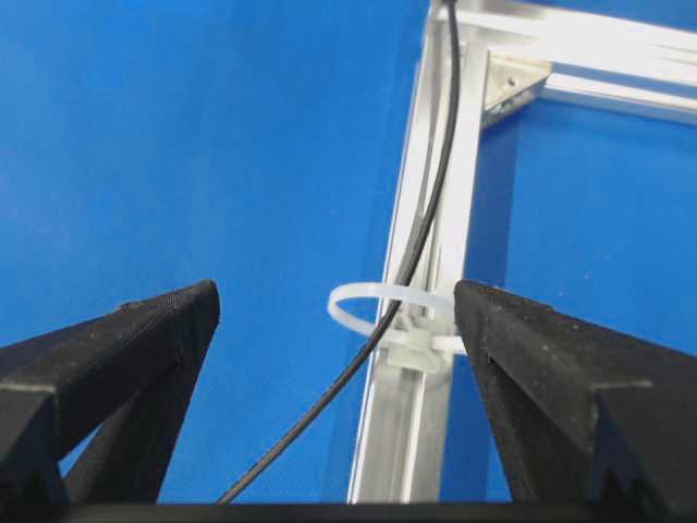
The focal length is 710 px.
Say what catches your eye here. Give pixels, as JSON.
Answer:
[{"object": "wire", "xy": [325, 400]}]

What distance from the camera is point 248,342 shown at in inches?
11.26

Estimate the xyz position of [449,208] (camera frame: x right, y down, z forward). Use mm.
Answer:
(43, -25, 286)

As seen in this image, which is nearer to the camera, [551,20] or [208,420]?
[208,420]

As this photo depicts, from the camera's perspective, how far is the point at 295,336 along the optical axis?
288mm

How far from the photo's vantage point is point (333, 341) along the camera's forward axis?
28.8cm

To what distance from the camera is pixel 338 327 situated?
29.1 centimetres

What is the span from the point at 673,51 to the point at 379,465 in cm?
22.6

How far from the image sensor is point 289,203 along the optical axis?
312mm

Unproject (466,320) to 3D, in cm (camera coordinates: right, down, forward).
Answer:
(2.6, 1.0, 14.8)

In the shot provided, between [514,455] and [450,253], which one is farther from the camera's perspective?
[450,253]

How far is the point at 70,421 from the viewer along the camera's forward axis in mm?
86

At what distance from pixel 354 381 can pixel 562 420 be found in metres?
0.192

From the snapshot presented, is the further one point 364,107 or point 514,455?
point 364,107

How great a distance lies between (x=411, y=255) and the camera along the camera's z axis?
0.888 ft

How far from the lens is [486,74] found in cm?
31.0

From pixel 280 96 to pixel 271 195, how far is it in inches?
2.09

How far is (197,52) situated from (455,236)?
15.8cm
